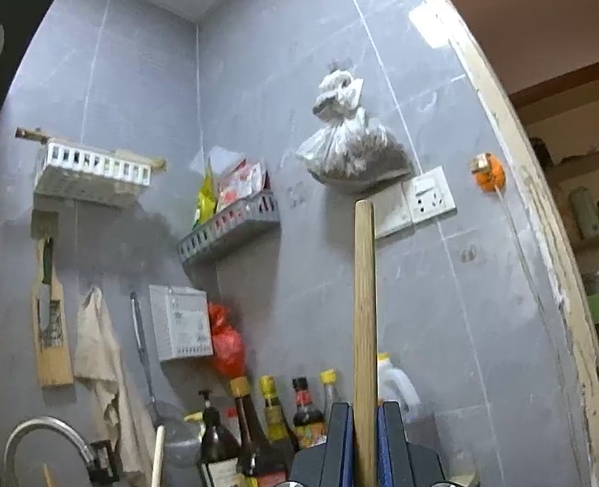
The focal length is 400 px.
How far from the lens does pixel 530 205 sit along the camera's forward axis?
0.598 metres

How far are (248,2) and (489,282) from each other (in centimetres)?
118.8

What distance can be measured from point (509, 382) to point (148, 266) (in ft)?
2.593

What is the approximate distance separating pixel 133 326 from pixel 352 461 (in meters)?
0.813

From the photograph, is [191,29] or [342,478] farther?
[191,29]

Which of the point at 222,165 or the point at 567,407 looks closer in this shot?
the point at 567,407

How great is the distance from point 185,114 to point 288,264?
631 millimetres

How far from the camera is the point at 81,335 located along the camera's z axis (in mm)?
688

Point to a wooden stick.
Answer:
(363, 396)

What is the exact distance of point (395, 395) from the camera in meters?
0.613

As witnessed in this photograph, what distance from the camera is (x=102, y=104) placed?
0.941 m

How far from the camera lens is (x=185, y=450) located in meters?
0.706

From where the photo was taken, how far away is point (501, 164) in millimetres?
637

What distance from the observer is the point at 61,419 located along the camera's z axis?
0.592m

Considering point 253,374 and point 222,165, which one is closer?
point 253,374

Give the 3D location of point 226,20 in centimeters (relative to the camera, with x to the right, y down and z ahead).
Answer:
(-28.0, -79.6, 126.0)

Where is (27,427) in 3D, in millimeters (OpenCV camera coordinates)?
(-384, 222, 414)

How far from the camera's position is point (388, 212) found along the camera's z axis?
0.749 meters
